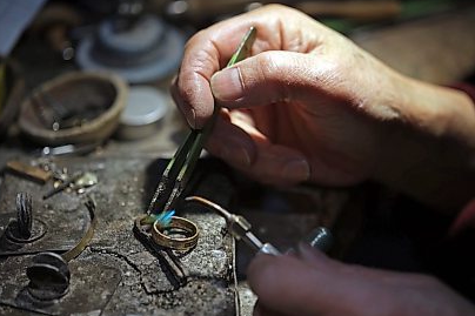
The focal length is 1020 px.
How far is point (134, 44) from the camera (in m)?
0.701
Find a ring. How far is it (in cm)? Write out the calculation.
Location: (175, 234)
Edges: (152, 232), (198, 235)
Span in the image = √((198 − 152)² + (235 − 232)²) = 46 px
Actual span ≈ 2.3 cm
Distance = focal length × actual span / span in the image = 1020 × 2.3 / 46 = 51.0 cm
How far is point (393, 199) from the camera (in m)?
0.656
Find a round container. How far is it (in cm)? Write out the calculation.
Location: (74, 108)
Edges: (19, 125), (127, 93)
Span in the image = √((127 − 19)² + (125 − 93)²) = 113 px
Actual span ≈ 7.1 cm
Distance = focal length × actual span / span in the image = 1020 × 7.1 / 113 = 64.1 cm
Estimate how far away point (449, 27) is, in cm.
75.9
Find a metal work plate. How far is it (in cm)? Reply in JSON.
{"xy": [71, 301], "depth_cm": 46.9}
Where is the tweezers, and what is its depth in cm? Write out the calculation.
Location: (192, 147)
Edges: (156, 213), (255, 29)
Span in the image = √((255 − 156)² + (213 − 29)²) = 209 px
Actual span ≈ 10.4 cm
Distance = focal length × actual span / span in the image = 1020 × 10.4 / 209 = 50.8 cm
